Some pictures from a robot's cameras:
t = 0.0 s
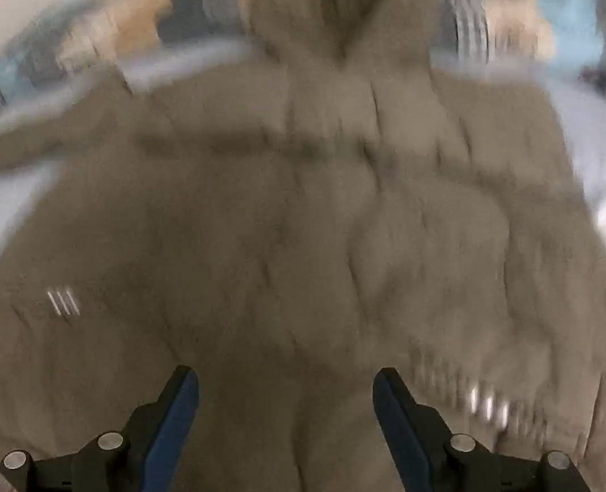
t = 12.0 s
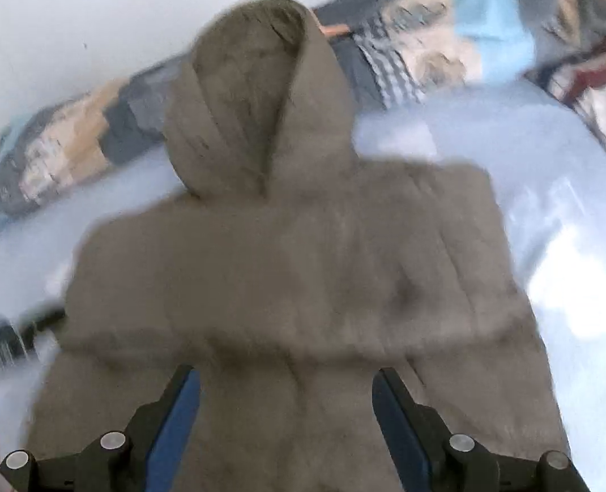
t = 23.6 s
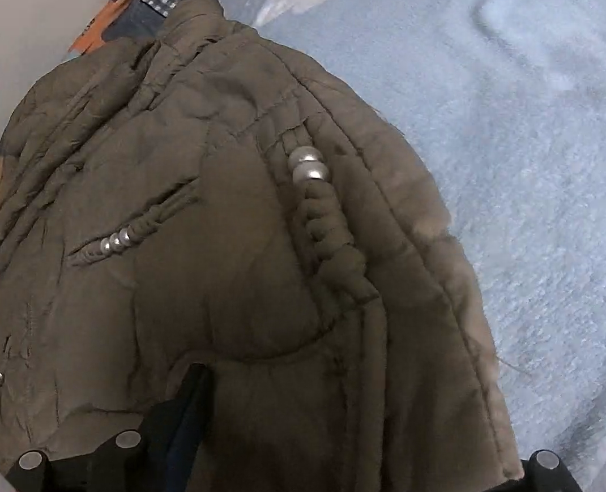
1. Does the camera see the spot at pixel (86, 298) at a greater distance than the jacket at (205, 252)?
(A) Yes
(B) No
(A) Yes
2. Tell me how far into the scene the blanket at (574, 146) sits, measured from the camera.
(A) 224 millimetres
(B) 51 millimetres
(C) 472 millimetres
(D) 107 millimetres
(D) 107 millimetres
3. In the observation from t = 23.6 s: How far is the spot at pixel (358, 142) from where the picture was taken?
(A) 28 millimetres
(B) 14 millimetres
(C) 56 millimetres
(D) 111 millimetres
(D) 111 millimetres
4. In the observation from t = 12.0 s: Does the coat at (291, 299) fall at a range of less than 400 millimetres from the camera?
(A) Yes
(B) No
(A) Yes
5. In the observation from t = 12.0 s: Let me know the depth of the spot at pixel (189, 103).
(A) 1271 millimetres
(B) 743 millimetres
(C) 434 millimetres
(C) 434 millimetres
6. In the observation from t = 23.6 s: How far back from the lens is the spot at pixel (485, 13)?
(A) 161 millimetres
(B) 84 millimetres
(A) 161 millimetres
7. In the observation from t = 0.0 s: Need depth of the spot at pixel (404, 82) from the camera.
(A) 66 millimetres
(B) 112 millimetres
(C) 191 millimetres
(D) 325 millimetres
(D) 325 millimetres
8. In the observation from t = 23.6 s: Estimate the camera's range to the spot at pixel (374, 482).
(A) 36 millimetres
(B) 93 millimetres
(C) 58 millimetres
(C) 58 millimetres
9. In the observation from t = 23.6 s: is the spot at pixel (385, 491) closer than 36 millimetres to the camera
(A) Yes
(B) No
(B) No
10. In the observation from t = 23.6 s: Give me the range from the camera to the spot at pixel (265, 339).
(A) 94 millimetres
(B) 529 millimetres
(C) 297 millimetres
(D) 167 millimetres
(A) 94 millimetres
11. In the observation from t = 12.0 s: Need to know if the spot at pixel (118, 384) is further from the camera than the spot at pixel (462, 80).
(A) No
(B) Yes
(A) No
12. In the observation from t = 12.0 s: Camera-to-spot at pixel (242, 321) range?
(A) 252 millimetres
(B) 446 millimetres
(A) 252 millimetres
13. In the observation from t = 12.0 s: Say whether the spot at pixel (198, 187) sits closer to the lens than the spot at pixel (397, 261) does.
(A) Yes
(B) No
(B) No
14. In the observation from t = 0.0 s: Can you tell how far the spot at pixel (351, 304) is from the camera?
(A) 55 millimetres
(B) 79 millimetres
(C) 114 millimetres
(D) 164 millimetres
(D) 164 millimetres
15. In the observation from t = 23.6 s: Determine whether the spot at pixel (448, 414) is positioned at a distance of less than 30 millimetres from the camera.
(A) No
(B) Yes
(A) No
